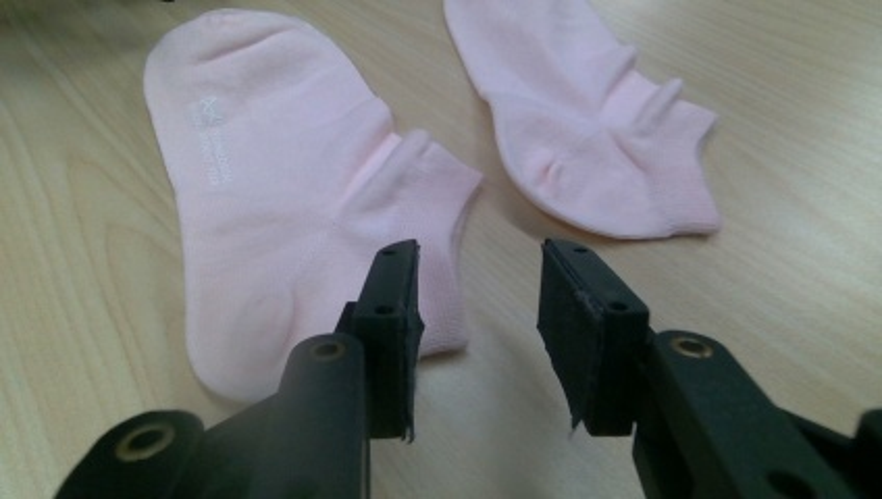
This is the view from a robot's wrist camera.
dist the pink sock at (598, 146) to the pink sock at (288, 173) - 114 millimetres
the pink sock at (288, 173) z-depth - 157 millimetres
